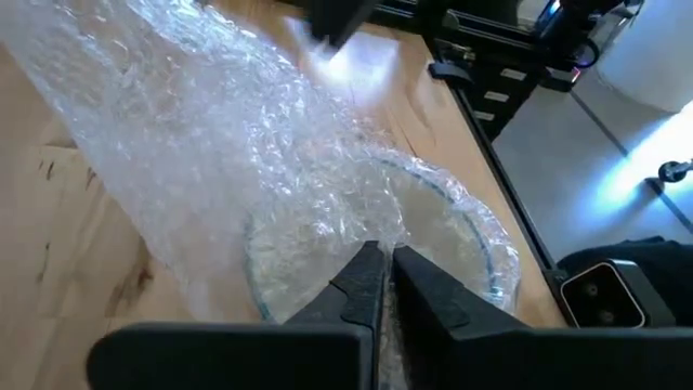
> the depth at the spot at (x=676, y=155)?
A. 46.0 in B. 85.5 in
B. 85.5 in
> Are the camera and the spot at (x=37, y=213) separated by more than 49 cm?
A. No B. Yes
A. No
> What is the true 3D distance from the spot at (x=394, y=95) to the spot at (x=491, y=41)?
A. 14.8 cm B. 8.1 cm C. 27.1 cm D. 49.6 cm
C. 27.1 cm
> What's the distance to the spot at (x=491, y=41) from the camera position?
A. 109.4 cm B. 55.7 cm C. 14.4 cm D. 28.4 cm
B. 55.7 cm
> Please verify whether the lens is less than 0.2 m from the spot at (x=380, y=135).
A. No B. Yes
A. No
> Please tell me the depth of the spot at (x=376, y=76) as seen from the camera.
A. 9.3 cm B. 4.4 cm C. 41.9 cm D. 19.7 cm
C. 41.9 cm
